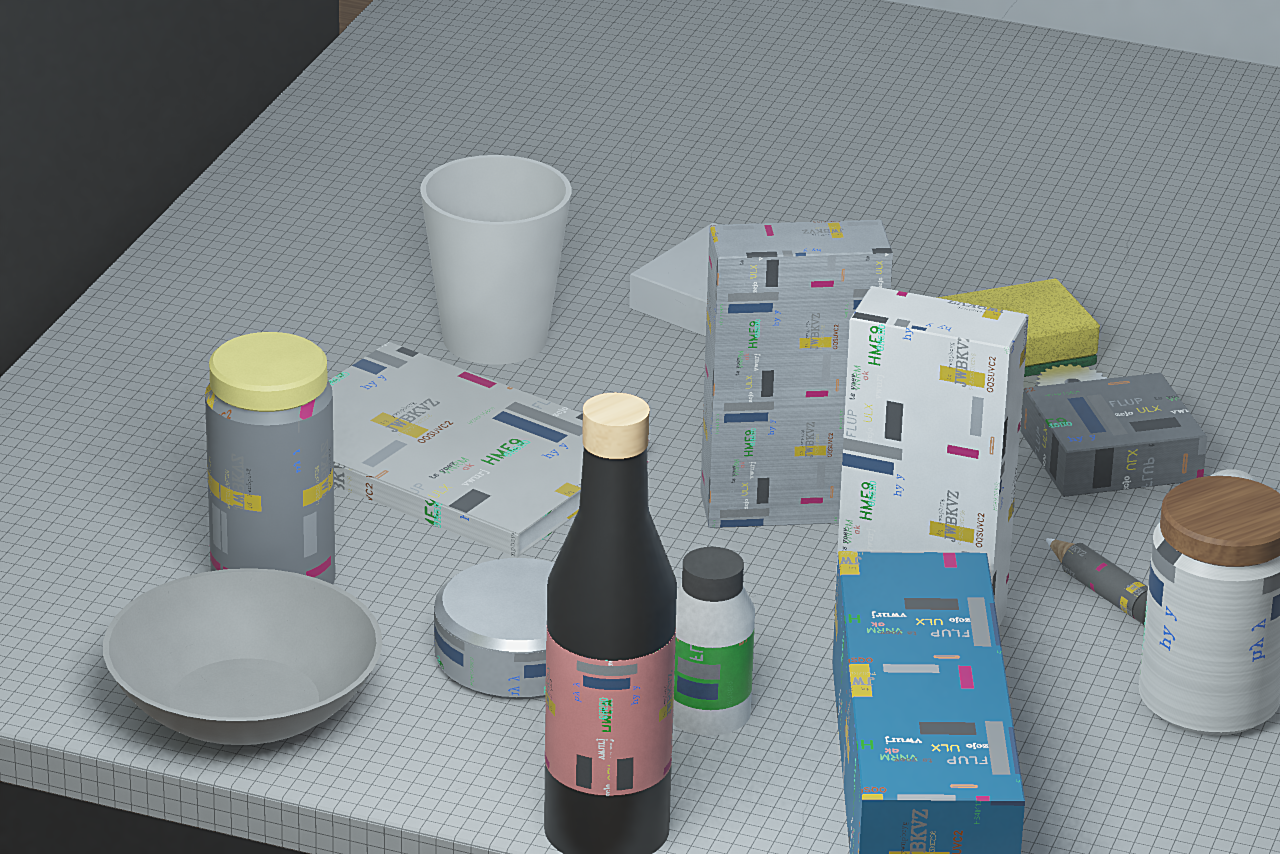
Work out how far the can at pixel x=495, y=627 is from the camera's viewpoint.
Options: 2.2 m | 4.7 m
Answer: 2.2 m
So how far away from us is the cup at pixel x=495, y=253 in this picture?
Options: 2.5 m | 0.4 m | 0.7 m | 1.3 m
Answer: 2.5 m
